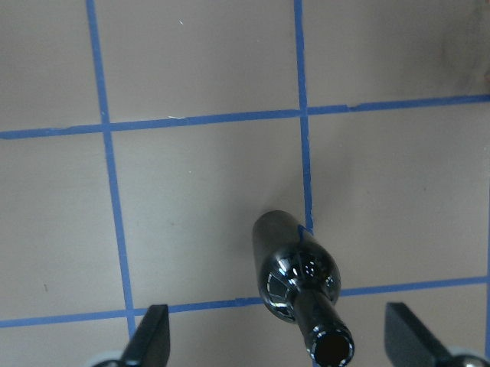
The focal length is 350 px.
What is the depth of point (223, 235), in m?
0.451
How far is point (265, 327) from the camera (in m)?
0.471
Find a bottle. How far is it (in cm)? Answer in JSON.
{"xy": [298, 277], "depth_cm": 28.2}
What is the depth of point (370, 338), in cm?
48.1
